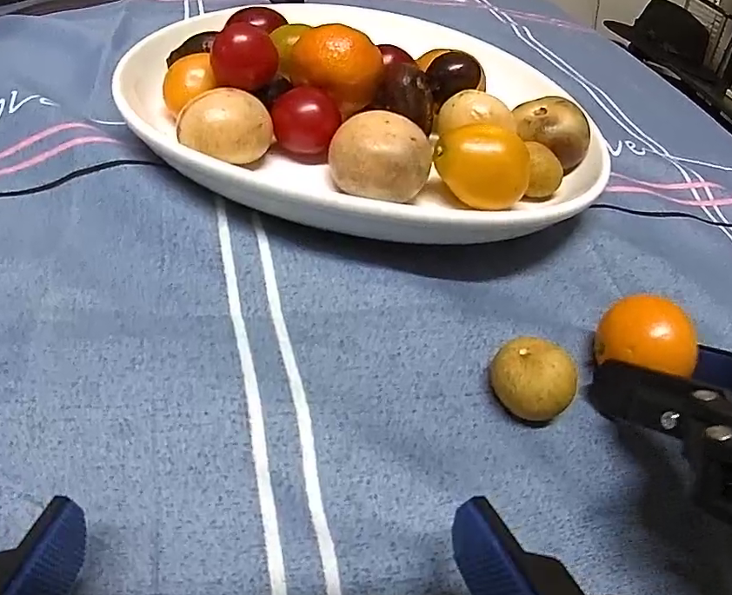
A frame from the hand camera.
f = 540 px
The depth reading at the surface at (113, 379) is 14 cm.
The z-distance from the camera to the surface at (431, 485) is 14 cm.
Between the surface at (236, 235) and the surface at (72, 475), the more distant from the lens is the surface at (236, 235).
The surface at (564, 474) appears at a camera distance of 15 cm.
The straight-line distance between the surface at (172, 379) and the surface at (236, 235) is 6 cm.
